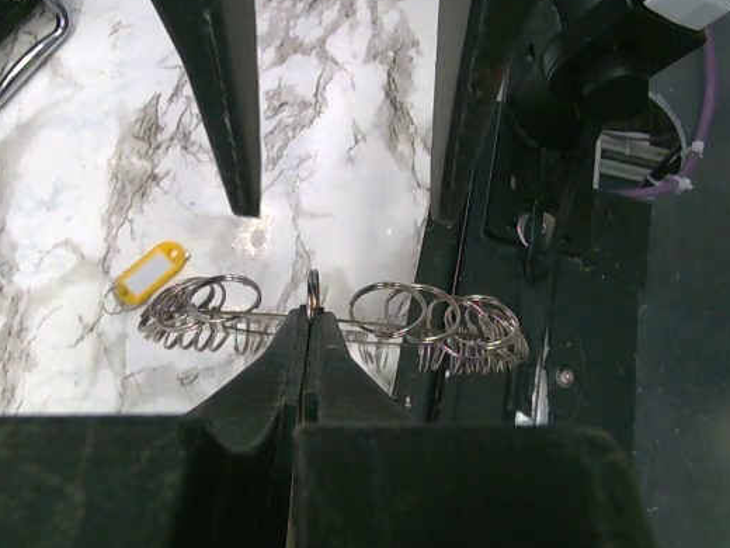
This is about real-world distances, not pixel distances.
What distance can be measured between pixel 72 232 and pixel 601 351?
35.3cm

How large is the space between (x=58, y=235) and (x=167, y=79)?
0.445ft

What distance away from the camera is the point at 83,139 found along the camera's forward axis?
0.366 m

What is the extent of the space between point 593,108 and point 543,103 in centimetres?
6.3

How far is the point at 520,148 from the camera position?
0.395 meters

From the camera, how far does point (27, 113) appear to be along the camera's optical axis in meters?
0.367

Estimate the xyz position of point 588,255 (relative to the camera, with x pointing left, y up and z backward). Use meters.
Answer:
(-0.152, 0.013, -0.381)

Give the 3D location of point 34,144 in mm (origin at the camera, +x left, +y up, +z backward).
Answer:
(228, 89, -361)

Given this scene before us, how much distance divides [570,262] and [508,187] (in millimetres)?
65

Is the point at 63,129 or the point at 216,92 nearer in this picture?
the point at 216,92

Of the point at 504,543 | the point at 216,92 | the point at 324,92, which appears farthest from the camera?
the point at 324,92

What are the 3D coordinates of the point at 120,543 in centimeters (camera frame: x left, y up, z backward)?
(1.3, -1.5, -3.0)

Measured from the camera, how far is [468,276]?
0.373 meters

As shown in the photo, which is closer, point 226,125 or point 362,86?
point 226,125

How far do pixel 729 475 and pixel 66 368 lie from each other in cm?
41.1

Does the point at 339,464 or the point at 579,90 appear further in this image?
the point at 579,90

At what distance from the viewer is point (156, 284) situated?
34.2cm

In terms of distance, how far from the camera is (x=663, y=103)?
428 mm

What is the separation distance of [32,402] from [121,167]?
0.522 ft

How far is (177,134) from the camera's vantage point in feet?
1.233

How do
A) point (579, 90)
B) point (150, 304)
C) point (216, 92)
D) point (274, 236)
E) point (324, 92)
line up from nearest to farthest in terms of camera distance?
point (216, 92) < point (579, 90) < point (150, 304) < point (274, 236) < point (324, 92)

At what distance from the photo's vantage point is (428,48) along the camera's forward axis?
419mm

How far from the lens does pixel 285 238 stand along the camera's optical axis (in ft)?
1.193
